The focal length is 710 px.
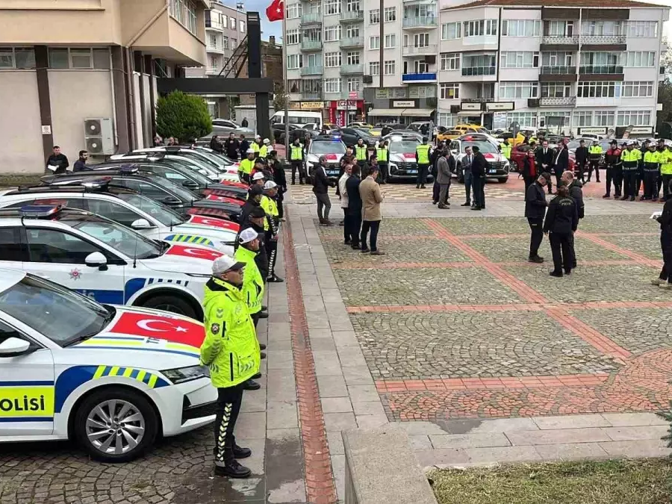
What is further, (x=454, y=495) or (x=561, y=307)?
(x=561, y=307)

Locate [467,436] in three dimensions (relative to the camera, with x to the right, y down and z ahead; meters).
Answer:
(1.19, 1.66, 6.40)

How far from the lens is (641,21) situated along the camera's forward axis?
6904cm

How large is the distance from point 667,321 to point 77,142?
22.0 meters

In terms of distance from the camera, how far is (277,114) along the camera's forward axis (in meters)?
58.7

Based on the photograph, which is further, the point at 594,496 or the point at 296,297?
the point at 296,297

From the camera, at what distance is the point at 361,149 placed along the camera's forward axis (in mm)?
25679

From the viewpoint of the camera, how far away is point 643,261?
45.4 ft

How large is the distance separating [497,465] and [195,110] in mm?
27042

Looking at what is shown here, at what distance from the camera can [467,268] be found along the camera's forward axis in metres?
13.2

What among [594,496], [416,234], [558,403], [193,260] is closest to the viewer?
[594,496]

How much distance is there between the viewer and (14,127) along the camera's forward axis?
25.6m

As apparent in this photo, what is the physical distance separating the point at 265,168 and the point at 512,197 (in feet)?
34.0

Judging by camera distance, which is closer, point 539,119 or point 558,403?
point 558,403

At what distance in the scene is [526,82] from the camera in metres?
69.7

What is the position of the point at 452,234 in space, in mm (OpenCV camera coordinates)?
(2756, -425, 16891)

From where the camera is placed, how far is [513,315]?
1026 cm

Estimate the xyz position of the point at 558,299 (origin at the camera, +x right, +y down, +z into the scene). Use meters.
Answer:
(3.50, 0.74, 11.15)

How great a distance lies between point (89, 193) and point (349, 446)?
744cm

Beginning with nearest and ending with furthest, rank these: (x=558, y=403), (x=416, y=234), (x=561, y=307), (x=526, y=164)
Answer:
(x=558, y=403)
(x=561, y=307)
(x=416, y=234)
(x=526, y=164)

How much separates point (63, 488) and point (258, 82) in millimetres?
28845

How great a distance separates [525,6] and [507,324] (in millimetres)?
64774

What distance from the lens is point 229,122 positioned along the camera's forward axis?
49.2 meters
